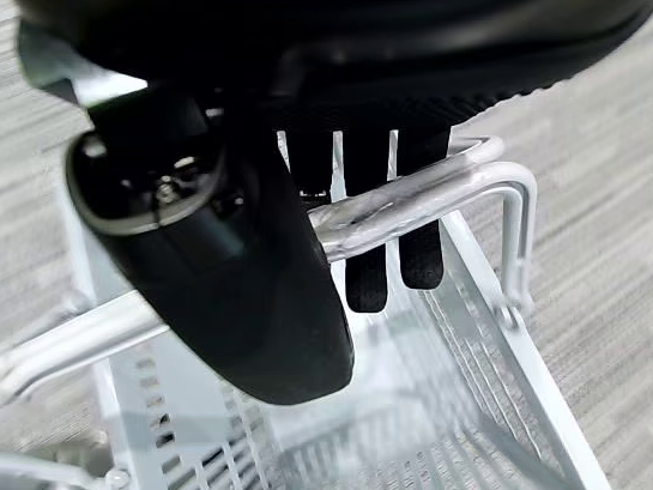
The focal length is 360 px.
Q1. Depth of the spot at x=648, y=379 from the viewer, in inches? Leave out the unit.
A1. 22.4

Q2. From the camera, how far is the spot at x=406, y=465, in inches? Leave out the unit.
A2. 13.4

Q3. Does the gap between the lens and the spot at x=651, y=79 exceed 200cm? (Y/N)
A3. N

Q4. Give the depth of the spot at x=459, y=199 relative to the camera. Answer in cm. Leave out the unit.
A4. 10.7

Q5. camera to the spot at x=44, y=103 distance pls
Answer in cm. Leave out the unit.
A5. 82.7

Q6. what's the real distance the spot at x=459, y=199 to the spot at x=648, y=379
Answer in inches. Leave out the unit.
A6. 27.8

